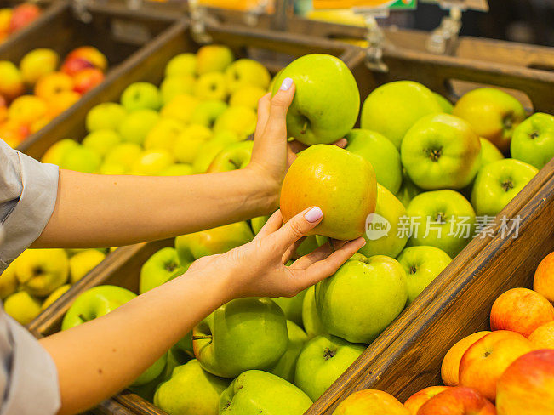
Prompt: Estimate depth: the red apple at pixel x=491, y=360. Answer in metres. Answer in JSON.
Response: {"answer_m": 0.736}

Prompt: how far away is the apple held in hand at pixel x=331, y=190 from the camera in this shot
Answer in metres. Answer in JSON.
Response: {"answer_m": 0.825}

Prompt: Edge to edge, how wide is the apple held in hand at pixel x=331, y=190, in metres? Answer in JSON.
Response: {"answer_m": 0.080}

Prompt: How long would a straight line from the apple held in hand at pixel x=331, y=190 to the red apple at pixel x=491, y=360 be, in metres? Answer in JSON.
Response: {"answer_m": 0.201}

